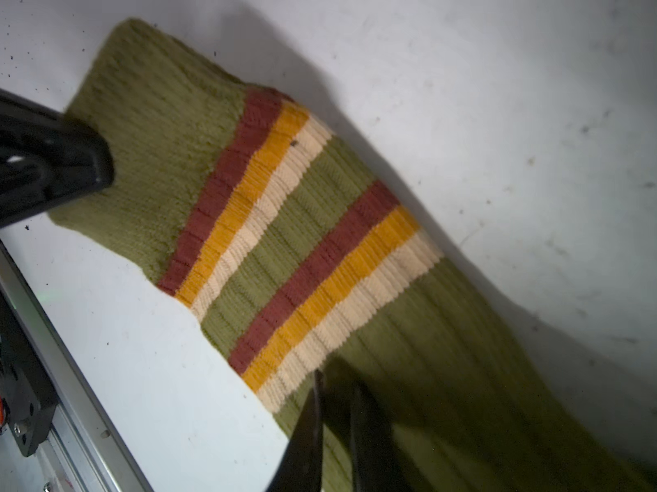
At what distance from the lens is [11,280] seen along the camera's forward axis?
242mm

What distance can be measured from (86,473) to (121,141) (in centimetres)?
23.9

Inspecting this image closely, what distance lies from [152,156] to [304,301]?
7.0 cm

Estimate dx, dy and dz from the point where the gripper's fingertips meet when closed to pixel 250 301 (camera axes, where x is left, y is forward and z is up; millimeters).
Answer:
(30, 6, 30)

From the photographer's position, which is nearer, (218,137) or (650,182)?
(650,182)

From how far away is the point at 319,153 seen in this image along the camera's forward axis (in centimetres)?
8.1

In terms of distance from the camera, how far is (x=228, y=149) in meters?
0.09

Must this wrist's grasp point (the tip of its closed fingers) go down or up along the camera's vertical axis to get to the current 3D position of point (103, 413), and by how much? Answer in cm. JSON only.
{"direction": "down", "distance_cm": 5.9}

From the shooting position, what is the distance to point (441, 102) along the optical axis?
0.245ft

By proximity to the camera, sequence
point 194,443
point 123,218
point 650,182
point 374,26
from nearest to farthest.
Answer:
point 650,182
point 374,26
point 123,218
point 194,443

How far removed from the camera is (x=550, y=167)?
65 millimetres

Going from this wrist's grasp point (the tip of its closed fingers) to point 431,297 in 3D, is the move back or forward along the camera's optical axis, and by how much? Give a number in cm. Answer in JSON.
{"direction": "back", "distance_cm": 2.0}

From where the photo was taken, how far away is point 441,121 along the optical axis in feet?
0.25

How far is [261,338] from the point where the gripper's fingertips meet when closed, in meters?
0.03

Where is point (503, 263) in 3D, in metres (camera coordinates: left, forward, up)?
(-0.048, 0.073, -0.005)

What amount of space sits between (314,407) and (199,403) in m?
0.09

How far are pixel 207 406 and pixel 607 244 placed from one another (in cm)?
16.3

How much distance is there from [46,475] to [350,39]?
1.203 ft

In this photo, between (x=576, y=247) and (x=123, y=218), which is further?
(x=123, y=218)

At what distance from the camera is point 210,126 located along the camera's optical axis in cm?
9.0

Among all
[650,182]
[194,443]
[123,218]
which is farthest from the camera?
[194,443]

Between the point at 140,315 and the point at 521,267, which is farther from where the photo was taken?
the point at 140,315

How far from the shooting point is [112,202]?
10.1 centimetres

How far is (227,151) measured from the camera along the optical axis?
0.304 feet

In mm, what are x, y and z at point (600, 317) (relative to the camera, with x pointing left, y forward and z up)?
(-66, 65, -16)

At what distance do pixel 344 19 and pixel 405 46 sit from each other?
0.074ft

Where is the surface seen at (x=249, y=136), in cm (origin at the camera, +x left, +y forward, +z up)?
(2.5, 8.9, 3.3)
